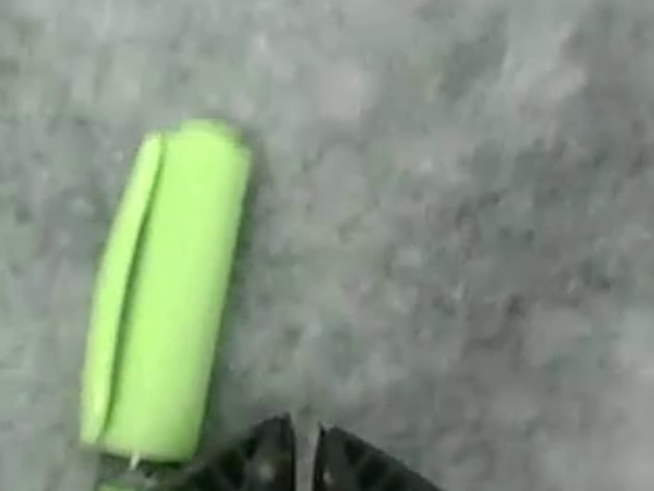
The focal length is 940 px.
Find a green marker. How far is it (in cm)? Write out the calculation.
Pixel: (167, 290)
Opposite edges: (90, 313), (219, 337)
Span in pixels = sqrt((219 - 90)^2 + (337 - 313)^2) = 131 px
Physical span ≈ 1.6 cm
Depth = focal length * physical span / span in pixels = 940 * 1.6 / 131 = 11.5 cm
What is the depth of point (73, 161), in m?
0.119
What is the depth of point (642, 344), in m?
0.141
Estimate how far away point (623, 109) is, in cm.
13.9
